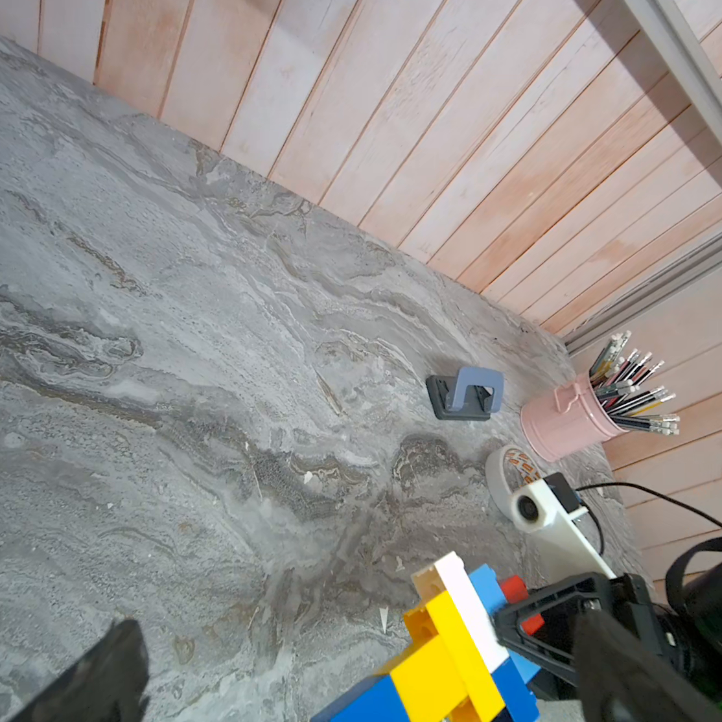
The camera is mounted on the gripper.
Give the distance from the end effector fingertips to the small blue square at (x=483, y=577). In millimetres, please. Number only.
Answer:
192
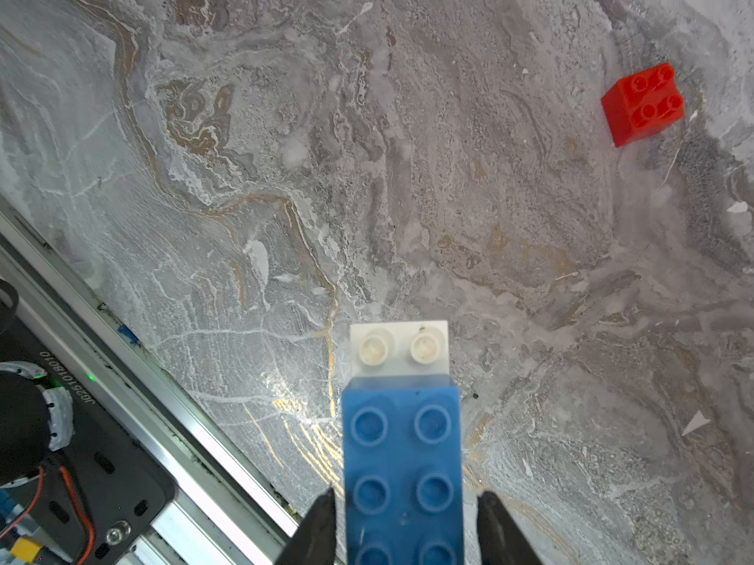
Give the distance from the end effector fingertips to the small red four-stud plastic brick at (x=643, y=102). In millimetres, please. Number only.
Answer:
248
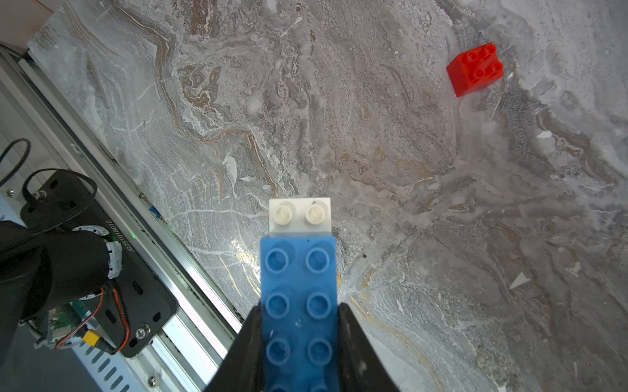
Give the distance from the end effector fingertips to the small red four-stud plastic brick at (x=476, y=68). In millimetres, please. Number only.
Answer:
245
